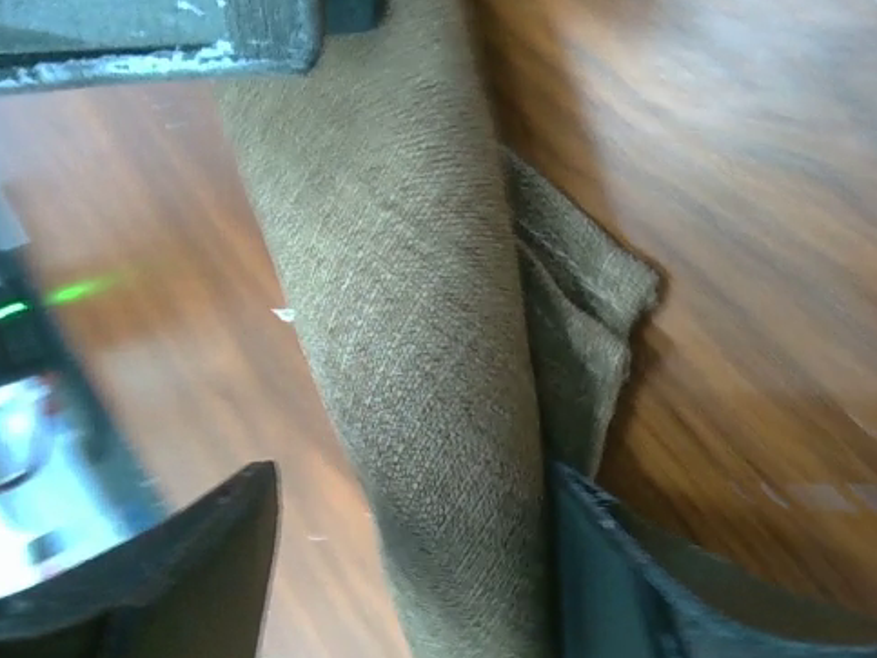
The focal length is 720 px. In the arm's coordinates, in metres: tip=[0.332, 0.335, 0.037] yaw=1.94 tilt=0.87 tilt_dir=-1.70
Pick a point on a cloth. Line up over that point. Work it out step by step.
Cloth: pixel (374, 168)
Spot straight below the gripper: (405, 475)
Gap right in the image ≈ -0.008 m
Gap up in the image ≈ 0.061 m
Image right, in the arm's axes = (cos(yaw), sin(yaw)) = (cos(1.94), sin(1.94)) = (-0.361, 0.933)
Image up, in the arm's axes = (-sin(yaw), cos(yaw)) = (-0.933, -0.361)
Move = gap right * image right + gap up * image up = -0.008 * (-0.361, 0.933) + 0.061 * (-0.933, -0.361) = (-0.054, -0.029) m
New position = tip + move = (0.332, 0.335) + (-0.054, -0.029) = (0.278, 0.306) m
Distance to move = sqrt((-0.054)^2 + (-0.029)^2) = 0.061 m
Already lined up (within 0.02 m)? 0.061 >= 0.02, so no
